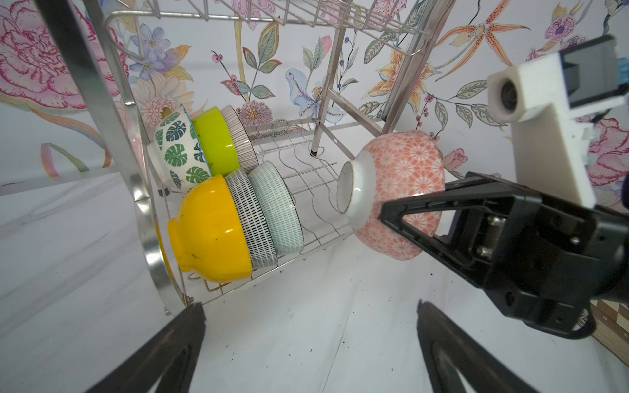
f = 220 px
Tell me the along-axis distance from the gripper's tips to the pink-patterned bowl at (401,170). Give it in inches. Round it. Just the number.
4
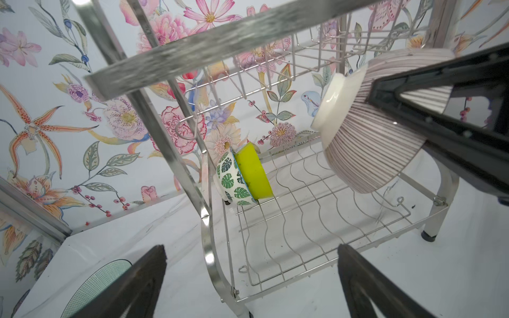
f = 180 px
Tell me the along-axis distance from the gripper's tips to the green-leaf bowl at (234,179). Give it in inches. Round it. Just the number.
8
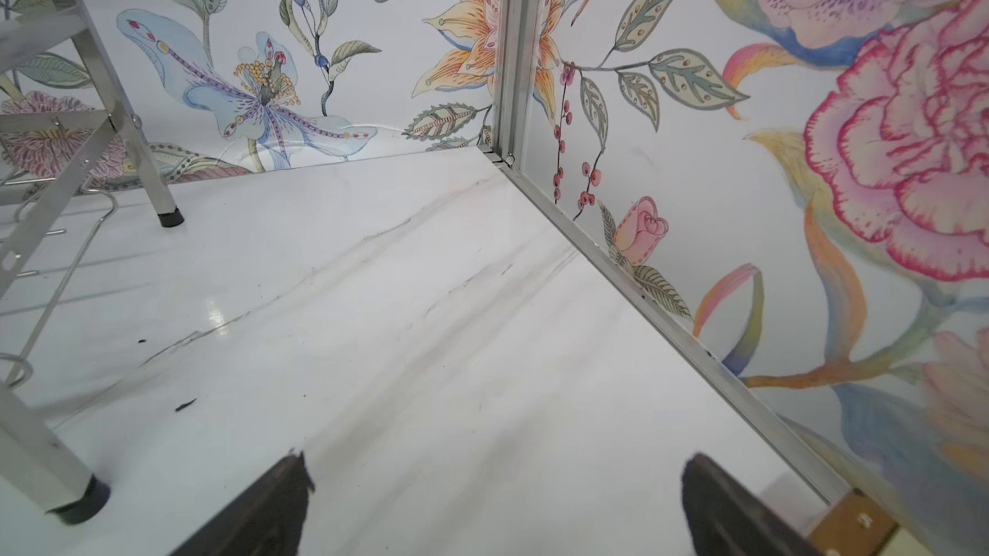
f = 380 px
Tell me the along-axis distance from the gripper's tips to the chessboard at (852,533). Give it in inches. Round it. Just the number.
1
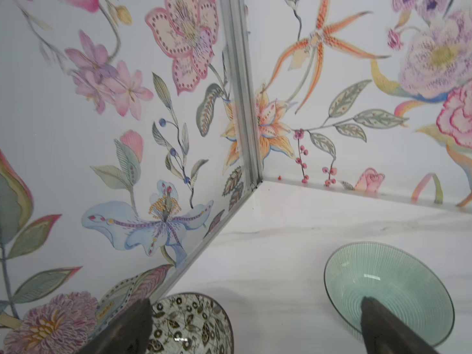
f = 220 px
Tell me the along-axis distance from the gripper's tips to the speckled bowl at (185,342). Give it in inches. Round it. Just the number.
3
